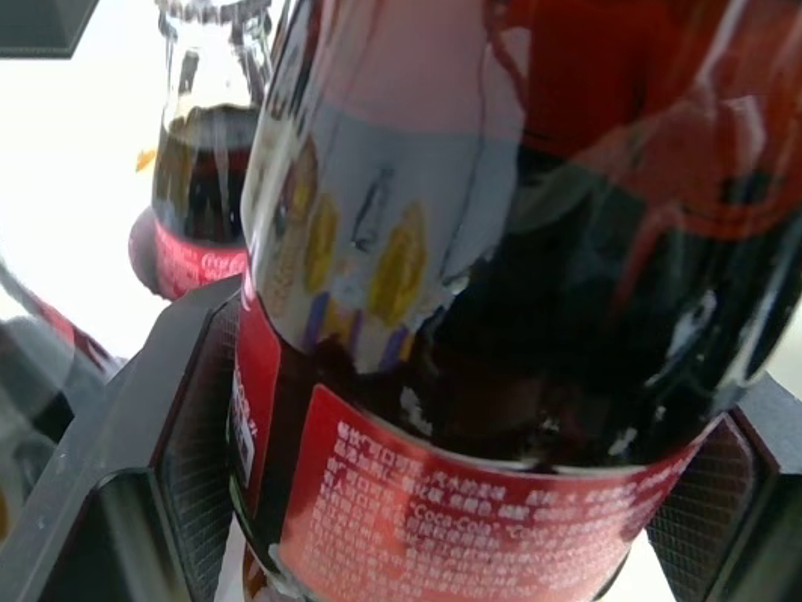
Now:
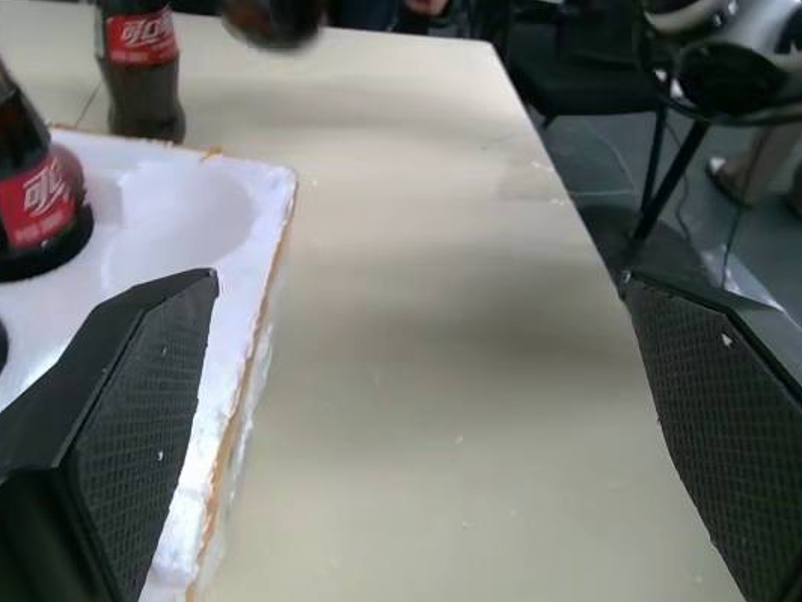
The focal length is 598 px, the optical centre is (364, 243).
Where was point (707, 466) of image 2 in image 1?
on the gripper
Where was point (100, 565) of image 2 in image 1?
on the gripper
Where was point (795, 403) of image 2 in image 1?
on the gripper
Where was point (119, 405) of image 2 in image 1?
on the gripper
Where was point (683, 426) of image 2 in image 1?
on the gripper
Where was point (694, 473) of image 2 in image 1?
on the gripper
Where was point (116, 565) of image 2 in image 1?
on the gripper
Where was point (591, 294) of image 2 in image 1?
out of view
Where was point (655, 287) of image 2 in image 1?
on the gripper
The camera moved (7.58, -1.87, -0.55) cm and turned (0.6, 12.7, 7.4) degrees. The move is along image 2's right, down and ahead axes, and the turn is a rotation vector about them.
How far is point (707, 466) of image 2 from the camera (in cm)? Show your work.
Match in image 1: it moves with the camera, so can't triangulate
Depth ≈ 7.7 cm
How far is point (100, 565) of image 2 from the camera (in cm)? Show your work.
Match in image 1: it moves with the camera, so can't triangulate
Depth ≈ 6.2 cm
